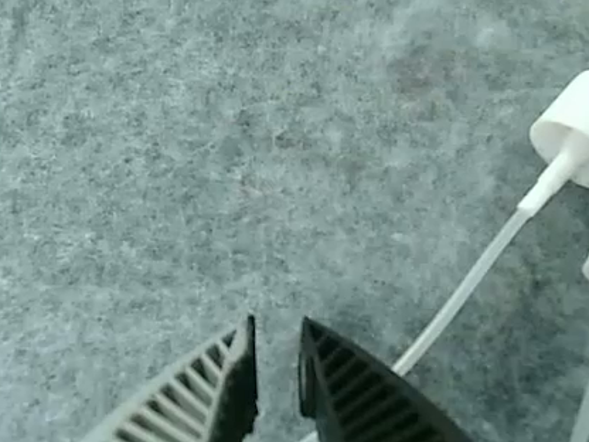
- In the actual world, the spot at <159, 133> is how far from the spot at <555, 275>?
1) 16.3cm
2) 9.9cm
3) 6.0cm
- 2) 9.9cm
- In the actual world, the spot at <21, 142> is how far from the spot at <58, 397>?
1) 3.4cm
2) 6.3cm
- 2) 6.3cm
- In the actual world, the spot at <524, 186> is how far from the spot at <203, 14>?
1) 15.0cm
2) 9.0cm
3) 5.4cm
4) 3.2cm
- 2) 9.0cm
- For this image, determine the depth of the spot at <524, 186>.
1) 14.6cm
2) 34.0cm
3) 22.3cm
- 1) 14.6cm
- Estimate how far from the lens the spot at <293, 196> is.
1) 33.2cm
2) 15.2cm
- 2) 15.2cm
- What distance separates the spot at <203, 14> from the camera?
1) 35.2cm
2) 7.9cm
3) 16.7cm
- 3) 16.7cm
- Hey, which is nearer the camera, the spot at <21, 142> or the spot at <555, 275>?
1) the spot at <21, 142>
2) the spot at <555, 275>
- 2) the spot at <555, 275>
